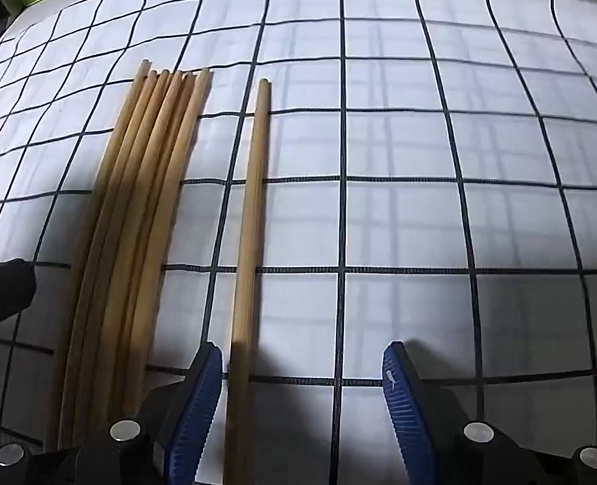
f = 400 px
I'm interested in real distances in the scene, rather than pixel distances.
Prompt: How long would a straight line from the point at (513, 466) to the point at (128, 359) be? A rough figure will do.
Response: 13cm

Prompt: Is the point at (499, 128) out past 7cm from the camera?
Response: Yes

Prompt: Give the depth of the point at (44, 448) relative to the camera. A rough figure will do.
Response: 12cm

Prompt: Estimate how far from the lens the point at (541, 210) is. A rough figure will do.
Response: 14cm

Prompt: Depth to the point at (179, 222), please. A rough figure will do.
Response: 16cm

